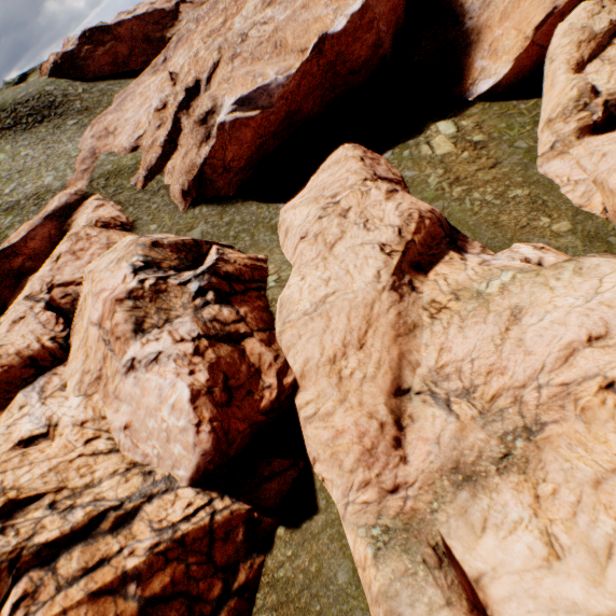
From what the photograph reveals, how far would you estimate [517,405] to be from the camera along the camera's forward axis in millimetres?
12950

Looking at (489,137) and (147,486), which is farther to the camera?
(489,137)

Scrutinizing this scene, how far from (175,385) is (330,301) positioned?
8506mm

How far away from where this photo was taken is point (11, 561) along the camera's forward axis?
11.2m

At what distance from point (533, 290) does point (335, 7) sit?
30709 mm

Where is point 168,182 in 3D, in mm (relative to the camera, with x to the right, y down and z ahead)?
(-13585, -12191, 32889)

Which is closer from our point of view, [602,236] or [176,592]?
[176,592]

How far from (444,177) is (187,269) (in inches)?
763

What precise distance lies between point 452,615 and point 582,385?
8246 mm

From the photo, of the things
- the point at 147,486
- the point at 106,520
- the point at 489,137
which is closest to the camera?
the point at 106,520

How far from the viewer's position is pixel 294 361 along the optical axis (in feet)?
57.4

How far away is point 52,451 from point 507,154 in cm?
3328

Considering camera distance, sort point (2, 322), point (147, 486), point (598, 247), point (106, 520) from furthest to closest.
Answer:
point (2, 322), point (598, 247), point (147, 486), point (106, 520)

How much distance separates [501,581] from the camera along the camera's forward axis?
38.0 feet

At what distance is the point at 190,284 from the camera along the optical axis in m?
18.2

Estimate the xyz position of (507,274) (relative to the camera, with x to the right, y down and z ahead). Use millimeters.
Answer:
(8948, -1525, 15787)

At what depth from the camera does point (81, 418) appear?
17602 mm

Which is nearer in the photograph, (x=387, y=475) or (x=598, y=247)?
(x=387, y=475)

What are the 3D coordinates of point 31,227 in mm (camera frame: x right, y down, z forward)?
(-24454, -7090, 29548)

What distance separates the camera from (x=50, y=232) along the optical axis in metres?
29.9

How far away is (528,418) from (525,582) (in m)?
5.03

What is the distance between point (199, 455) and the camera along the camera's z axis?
14.0 m

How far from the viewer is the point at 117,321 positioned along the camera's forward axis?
1762cm
